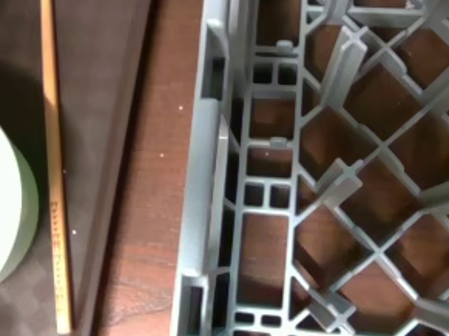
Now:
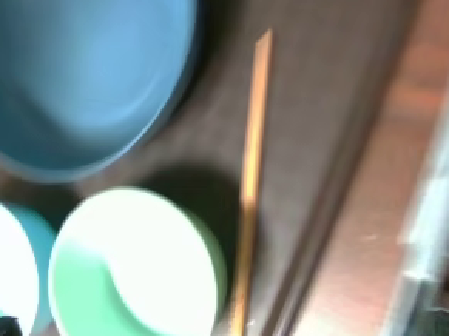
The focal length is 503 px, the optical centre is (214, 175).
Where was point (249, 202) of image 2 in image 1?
[51, 103]
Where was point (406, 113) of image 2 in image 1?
out of view
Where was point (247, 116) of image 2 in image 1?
[36, 21]
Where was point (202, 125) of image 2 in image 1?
out of view
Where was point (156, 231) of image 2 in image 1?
out of view
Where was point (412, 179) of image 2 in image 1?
hidden
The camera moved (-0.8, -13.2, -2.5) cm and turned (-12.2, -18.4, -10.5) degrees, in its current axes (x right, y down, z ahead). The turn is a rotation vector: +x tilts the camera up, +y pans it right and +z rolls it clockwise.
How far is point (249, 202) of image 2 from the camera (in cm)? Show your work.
In image 1: (51, 103)
Lens distortion: small
With the camera's turn undone = (51, 103) rotated by (12.2, 18.4, 10.5) degrees = (239, -20)
Parallax in y = -20 - 202 = -222 px
Pixels from centre = -20 - 175 = -195 px
Depth = (focal length * move down - pixels from centre * move ahead) / parallax = (503 * (-13.2) - (-195) * (-2.5)) / (-222) = (-6639.6 - 487.5) / (-222) = -7127.1 / (-222) = 32.1 cm
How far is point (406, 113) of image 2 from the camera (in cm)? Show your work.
In image 1: out of view, so can't triangulate
Depth by eye: about 28.4 cm
